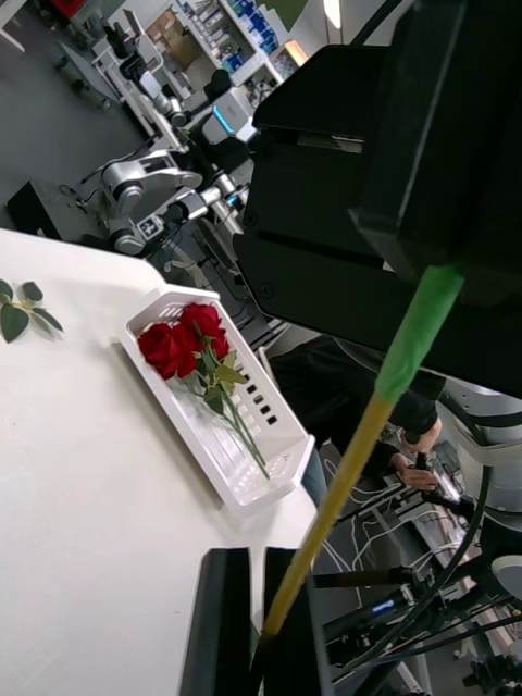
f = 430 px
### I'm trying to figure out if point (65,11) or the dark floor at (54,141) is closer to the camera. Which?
the dark floor at (54,141)

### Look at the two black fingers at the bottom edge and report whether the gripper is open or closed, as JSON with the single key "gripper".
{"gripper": "open"}

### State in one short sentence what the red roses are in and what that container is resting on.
The red roses are in a white basket on the white table.

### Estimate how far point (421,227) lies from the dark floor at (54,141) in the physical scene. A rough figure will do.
368 centimeters

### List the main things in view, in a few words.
Red roses, white basket, white table, green leaves, robot arms, black gripper, person's hands

